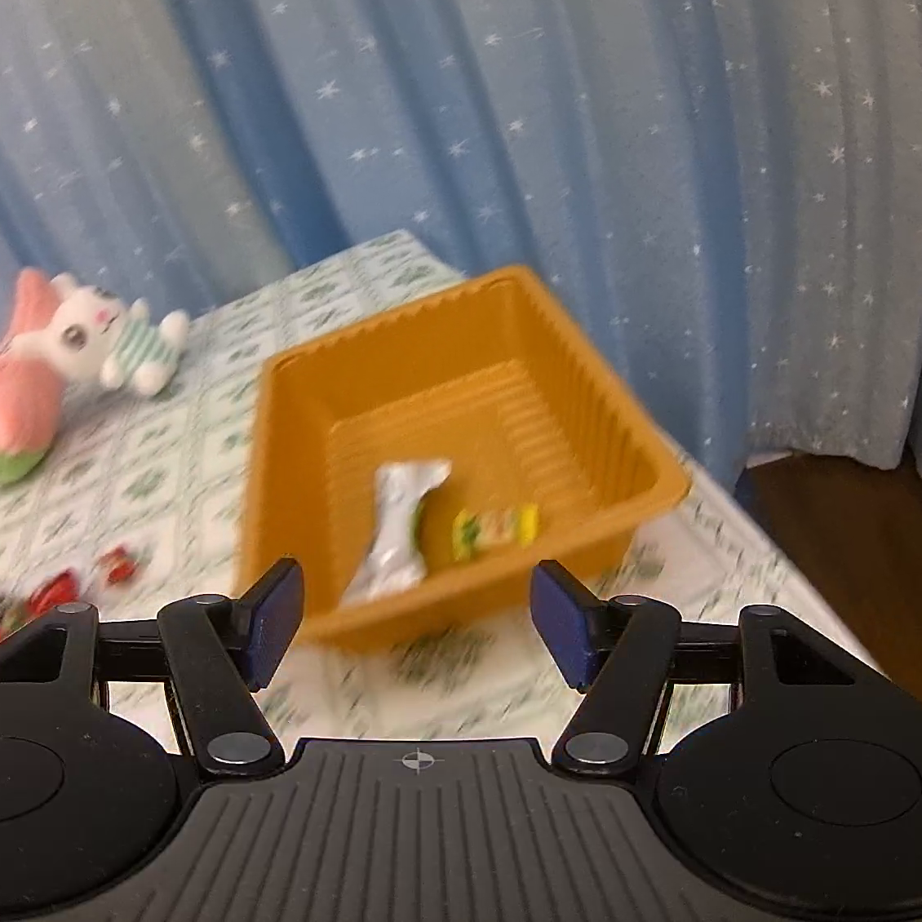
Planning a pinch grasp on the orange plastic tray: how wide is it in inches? 8.3
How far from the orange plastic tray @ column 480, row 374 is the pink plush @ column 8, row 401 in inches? 19.2
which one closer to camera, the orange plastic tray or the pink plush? orange plastic tray
